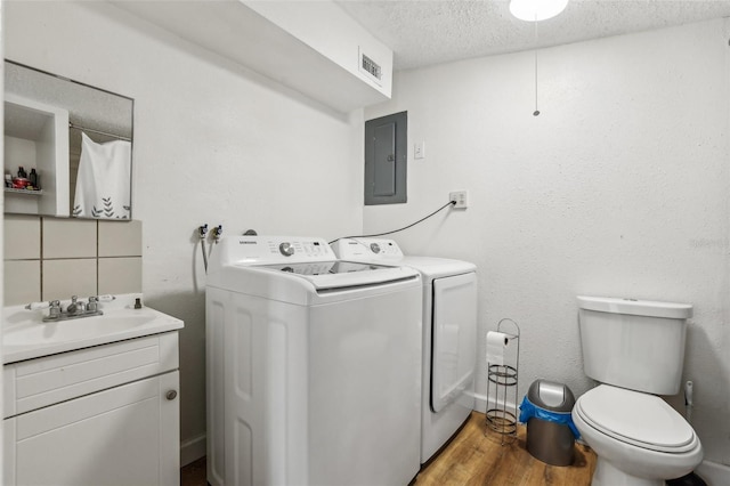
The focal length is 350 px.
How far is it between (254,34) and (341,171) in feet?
3.68

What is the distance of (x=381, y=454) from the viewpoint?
137 cm

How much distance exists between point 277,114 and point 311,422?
167cm

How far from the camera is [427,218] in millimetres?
2447

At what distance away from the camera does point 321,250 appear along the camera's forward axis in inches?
71.8

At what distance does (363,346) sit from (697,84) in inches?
81.1

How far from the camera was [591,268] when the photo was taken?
1.94m

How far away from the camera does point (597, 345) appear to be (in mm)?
1770

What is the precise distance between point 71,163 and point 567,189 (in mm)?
2387

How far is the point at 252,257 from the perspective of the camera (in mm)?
1527

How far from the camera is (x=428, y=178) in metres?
2.44

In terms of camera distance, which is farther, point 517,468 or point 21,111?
point 517,468

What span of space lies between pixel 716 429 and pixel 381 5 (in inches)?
104

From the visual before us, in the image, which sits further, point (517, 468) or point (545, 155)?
point (545, 155)

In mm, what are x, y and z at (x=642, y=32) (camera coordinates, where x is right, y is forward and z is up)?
(1462, 1831, 1107)

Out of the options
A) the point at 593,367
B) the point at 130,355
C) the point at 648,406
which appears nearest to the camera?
the point at 130,355

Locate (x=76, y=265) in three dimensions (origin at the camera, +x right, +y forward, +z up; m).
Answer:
(-1.12, 1.35, -0.09)

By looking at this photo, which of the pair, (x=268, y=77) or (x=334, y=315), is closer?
(x=334, y=315)

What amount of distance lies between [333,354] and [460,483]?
1.01 meters

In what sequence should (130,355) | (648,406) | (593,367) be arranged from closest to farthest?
(130,355) < (648,406) < (593,367)

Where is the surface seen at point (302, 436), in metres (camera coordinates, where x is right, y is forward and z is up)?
(-0.20, 1.12, -0.62)

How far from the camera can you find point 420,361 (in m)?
1.59

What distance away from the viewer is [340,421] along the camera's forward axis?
3.93 feet
